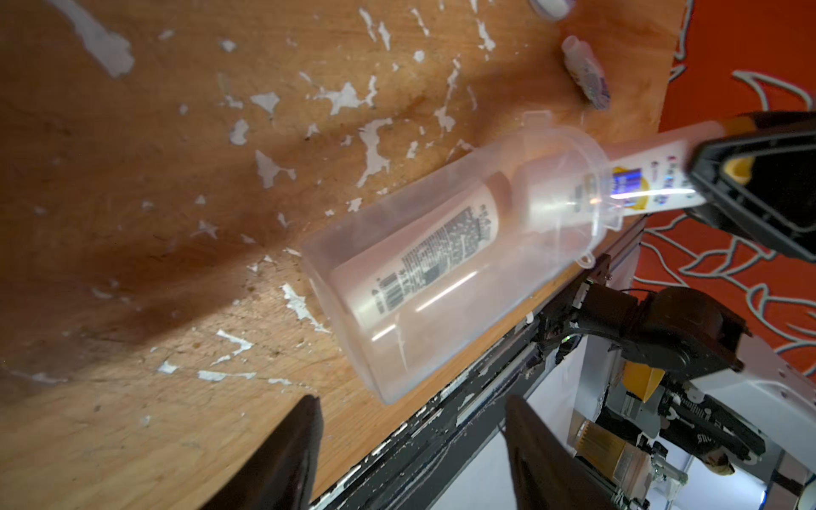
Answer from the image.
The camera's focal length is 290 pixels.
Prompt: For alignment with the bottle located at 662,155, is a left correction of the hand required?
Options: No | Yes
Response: No

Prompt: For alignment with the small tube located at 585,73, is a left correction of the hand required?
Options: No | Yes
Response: No

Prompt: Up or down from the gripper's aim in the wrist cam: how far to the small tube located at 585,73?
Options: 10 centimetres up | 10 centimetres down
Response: 10 centimetres up

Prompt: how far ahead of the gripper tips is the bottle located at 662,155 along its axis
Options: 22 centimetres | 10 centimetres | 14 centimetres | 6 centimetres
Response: 10 centimetres

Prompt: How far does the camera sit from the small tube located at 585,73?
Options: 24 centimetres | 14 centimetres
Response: 24 centimetres

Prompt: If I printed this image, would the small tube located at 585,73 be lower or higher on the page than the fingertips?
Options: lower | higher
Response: higher

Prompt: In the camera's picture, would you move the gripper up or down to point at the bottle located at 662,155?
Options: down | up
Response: up

